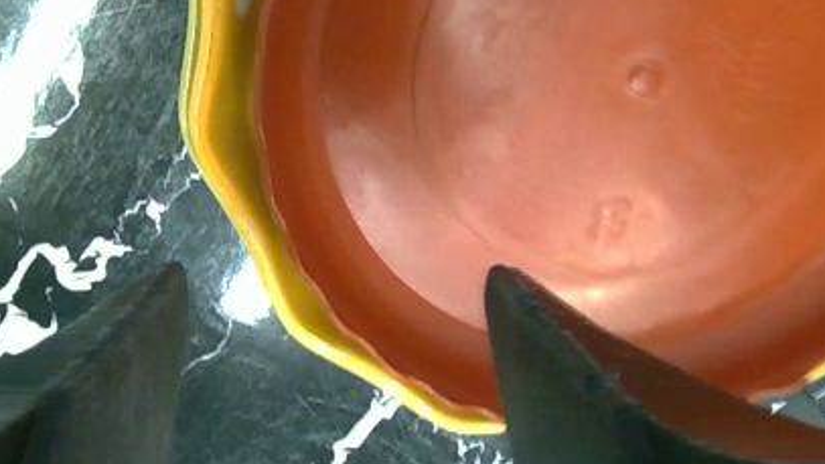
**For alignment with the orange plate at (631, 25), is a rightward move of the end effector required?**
Yes.

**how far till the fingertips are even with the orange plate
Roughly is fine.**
Something like 0.06 m.

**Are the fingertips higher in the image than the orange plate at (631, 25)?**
No.

